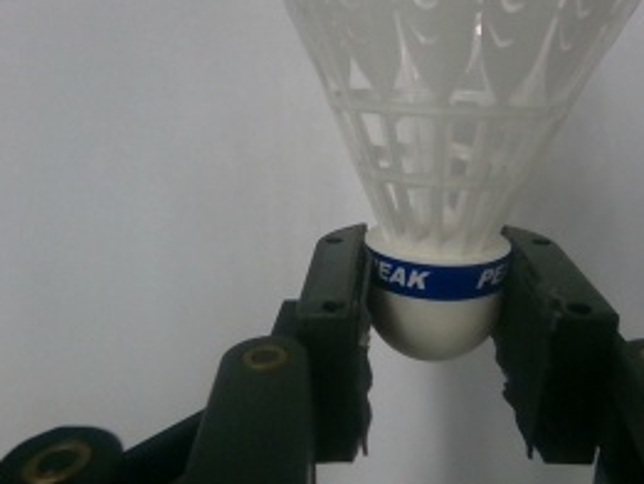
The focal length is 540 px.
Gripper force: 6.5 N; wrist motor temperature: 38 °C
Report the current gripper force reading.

The gripper force is 6.5 N.

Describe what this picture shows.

A dark robotic gripper holds a white plastic shuttlecock with a blue band around its base against a plain pale background.

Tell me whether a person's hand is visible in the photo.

No, none is visible.

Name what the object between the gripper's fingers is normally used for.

Playing badminton.

What's the depth of the point at column 240, row 253 in this frame?

7.5 in

